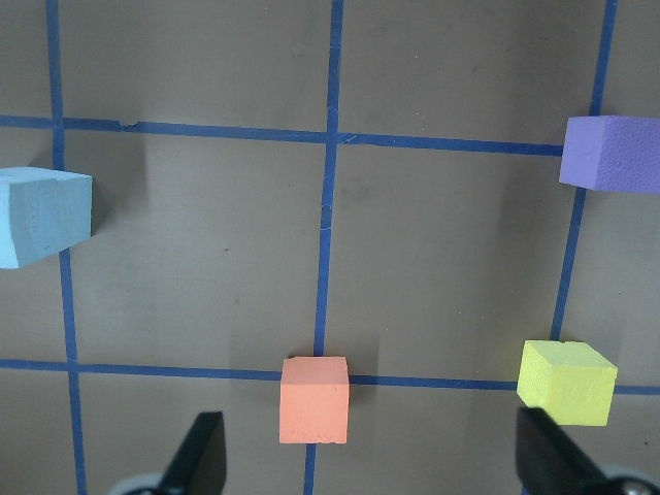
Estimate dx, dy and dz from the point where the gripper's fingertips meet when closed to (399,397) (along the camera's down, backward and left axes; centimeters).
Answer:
(9.6, -33.2, -5.7)

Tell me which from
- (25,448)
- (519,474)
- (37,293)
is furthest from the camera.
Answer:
(25,448)

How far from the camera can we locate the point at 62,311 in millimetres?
465

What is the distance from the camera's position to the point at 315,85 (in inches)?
16.60

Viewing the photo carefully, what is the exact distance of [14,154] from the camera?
0.431 metres

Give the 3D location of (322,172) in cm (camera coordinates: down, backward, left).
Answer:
(-6.9, -43.9, 0.9)

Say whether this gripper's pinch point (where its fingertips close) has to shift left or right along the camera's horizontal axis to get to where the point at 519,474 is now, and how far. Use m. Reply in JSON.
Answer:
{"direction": "right", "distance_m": 0.045}

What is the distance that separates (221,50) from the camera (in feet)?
1.357

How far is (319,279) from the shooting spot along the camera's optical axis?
0.463 m

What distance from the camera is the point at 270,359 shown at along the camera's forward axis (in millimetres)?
480

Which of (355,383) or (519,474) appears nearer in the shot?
(519,474)

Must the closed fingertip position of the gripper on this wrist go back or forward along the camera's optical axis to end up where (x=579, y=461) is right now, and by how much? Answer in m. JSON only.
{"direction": "back", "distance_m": 0.047}

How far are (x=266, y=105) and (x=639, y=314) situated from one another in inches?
16.34

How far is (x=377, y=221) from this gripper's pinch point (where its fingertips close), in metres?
0.303

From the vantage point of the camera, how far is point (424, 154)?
437mm

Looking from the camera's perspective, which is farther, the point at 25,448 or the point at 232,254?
the point at 25,448

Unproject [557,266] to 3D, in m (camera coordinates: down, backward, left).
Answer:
(0.018, -0.463, -0.218)

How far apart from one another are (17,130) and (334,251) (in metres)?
0.305

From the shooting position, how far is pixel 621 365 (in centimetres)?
48.8

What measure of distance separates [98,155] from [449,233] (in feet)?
1.082

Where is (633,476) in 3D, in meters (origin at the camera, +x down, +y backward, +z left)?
(0.250, -0.518, -0.329)

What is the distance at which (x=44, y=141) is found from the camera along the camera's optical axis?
0.429 metres

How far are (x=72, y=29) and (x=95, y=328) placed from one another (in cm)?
27.3

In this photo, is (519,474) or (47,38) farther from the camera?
(47,38)

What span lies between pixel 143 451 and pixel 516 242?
43.4cm

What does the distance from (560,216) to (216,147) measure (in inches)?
12.84

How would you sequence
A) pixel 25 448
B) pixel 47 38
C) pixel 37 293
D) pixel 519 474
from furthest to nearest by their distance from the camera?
pixel 25 448, pixel 37 293, pixel 47 38, pixel 519 474
